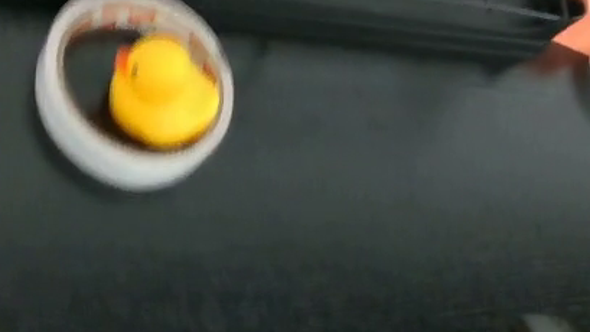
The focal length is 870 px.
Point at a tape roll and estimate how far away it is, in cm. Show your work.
Pixel: (136, 169)
Endpoints: (59, 12), (205, 158)
Span in pixels = √((205 − 59)² + (158 − 12)²) = 206 px
True span ≈ 10.1 cm
Distance from the camera = focal length × true span ÷ span in pixels = 870 × 10.1 ÷ 206 = 42.7 cm
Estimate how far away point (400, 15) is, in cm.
52.4
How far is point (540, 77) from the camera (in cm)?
58.1
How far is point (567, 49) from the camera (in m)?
0.607
